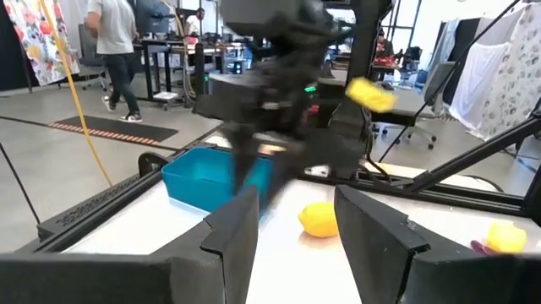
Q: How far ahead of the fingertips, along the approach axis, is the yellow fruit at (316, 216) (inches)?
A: 10.4
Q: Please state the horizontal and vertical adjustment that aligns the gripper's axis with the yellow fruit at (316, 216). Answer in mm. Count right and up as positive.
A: 56, -176
